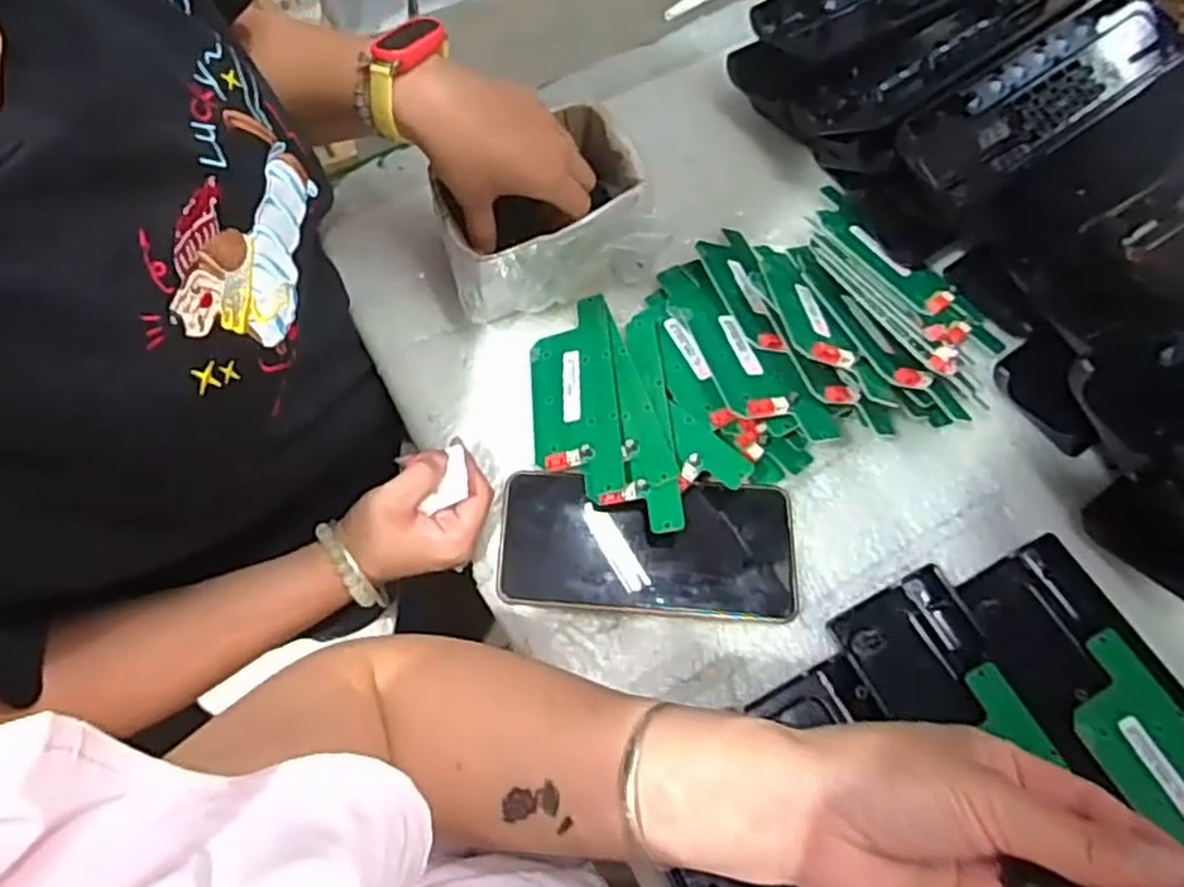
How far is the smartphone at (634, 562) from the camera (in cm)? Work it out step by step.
Edge pixels: (501, 536), (794, 558)
Actual span across the line of sight ~ 16.9 cm
Apparent span = sqrt((794 - 501)**2 + (558 - 536)**2) = 294 px
Focal length ~ 780 px
Depth = focal length * actual span / apparent span = 780 * 16.9 / 294 = 44.8 cm
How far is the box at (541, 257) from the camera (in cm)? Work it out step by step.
Edge pixels: (443, 242), (644, 183)
Actual span across the line of sight ~ 13.8 cm
Apparent span = sqrt((644 - 443)**2 + (242 - 183)**2) = 209 px
Depth = focal length * actual span / apparent span = 780 * 13.8 / 209 = 51.5 cm
